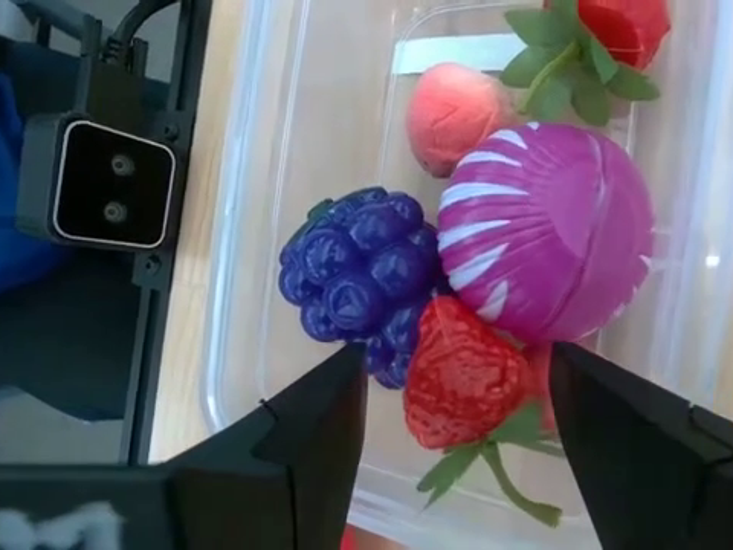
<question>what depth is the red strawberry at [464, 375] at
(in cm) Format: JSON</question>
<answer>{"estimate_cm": 10.3}</answer>
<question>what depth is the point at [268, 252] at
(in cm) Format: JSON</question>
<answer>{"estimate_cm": 20.0}</answer>
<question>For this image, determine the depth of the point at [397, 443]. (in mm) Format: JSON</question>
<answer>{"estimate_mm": 169}</answer>
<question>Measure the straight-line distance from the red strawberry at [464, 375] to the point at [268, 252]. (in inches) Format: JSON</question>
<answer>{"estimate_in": 4.6}</answer>
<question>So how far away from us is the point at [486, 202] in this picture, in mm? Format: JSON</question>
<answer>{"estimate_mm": 104}</answer>
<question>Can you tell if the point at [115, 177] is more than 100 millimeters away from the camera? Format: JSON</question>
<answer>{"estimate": true}</answer>
